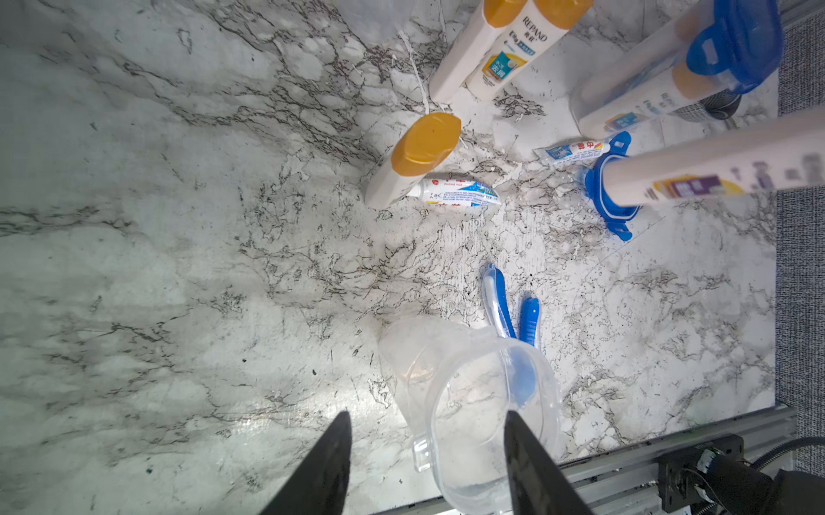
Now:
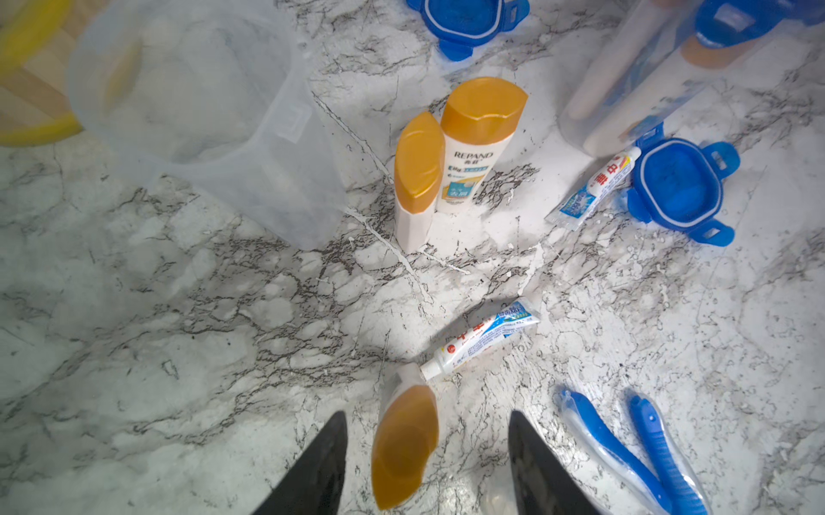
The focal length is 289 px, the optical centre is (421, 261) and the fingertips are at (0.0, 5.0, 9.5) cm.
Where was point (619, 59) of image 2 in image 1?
[632, 64]
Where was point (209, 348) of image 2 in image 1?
[231, 50]
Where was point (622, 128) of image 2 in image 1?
[610, 116]
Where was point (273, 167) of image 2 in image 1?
out of view
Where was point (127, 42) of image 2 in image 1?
out of view
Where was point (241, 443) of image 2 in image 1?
[230, 147]
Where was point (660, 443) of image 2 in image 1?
[531, 332]
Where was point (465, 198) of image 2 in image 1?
[496, 84]
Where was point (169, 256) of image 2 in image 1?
out of view
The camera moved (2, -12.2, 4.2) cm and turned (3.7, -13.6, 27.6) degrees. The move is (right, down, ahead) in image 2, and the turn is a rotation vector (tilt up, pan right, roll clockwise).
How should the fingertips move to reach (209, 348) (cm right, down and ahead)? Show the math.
Same point in image 1: (231, 50)
Lens distortion: small, but non-square pixels can throw off triangulation
Depth by eye: about 20.9 cm
Right of the camera: about -15.4 cm
Down from the camera: about 5.9 cm
From the fingertips = (right, down, depth) - fingertips = (-15.4, 5.9, 20.9) - (0.0, 5.0, 9.5) = (-15.4, 0.9, 11.4) cm
Would closing now pinch that exact spot? no
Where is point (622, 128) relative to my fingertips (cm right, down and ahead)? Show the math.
Same point in image 1: (610, 116)
Lens distortion: small
Without the rotation = (610, 116) rotated by (-3.7, 13.6, -27.6) degrees = (608, 20)
Shift in y = 20 - 128 = -108 px
Pixels from centre = 20 - 261 = -241 px
Depth = (focal length * move down - pixels from centre * move ahead) / shift = (289 * (-12.2) - (-241) * 4.2) / (-108) = (-3525.8 - (-1012.2)) / (-108) = -2513.6 / (-108) = 23.3 cm
Right of the camera: about 16.2 cm
Down from the camera: about -10.1 cm
From the fingertips = (right, down, depth) - fingertips = (16.2, -10.1, 23.3) - (0.0, 5.0, 9.5) = (16.2, -15.1, 13.8) cm
Would closing now pinch that exact spot? no
